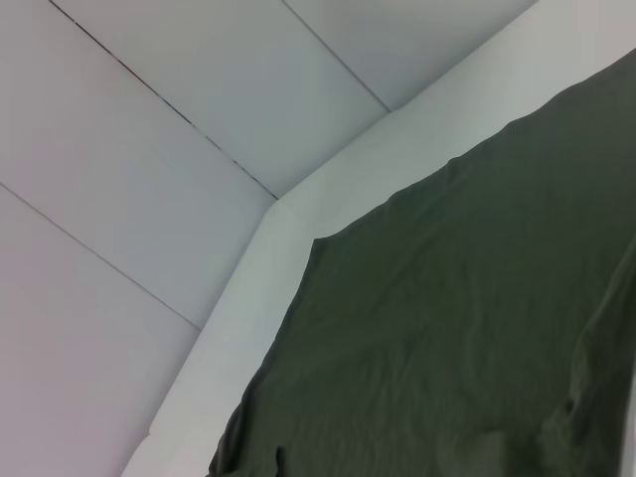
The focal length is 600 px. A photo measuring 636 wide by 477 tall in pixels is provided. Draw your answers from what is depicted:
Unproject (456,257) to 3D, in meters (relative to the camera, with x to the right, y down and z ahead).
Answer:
(0.128, 0.017, 0.580)

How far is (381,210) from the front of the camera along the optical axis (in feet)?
2.691

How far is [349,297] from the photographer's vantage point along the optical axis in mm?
715

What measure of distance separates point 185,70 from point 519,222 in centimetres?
88.7

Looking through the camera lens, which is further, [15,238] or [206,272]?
[206,272]

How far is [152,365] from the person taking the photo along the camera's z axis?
3.532ft

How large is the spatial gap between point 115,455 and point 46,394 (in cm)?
14.8

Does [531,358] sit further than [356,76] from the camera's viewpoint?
No

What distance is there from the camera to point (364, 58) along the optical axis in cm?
106.2

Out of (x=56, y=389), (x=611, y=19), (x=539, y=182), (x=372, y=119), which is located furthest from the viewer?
(x=372, y=119)

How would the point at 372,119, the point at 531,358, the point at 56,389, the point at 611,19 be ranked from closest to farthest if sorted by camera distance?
1. the point at 531,358
2. the point at 611,19
3. the point at 56,389
4. the point at 372,119

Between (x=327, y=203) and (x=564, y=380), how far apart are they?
0.704 meters

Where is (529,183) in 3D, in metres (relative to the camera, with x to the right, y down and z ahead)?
(0.193, -0.054, 0.568)

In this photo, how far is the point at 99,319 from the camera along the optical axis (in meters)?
1.050

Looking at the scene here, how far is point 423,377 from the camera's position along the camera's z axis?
1.622 feet

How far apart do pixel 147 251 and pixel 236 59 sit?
1.335 ft

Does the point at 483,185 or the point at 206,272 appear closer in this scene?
the point at 483,185

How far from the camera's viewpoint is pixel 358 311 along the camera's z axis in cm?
66.9

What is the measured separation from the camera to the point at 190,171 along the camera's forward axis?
4.218ft

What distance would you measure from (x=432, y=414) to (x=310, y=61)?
804 millimetres

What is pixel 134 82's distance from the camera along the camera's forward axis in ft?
4.184

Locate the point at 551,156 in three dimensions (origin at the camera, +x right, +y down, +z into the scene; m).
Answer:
(0.214, -0.079, 0.571)

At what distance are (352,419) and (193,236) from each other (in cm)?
77.4
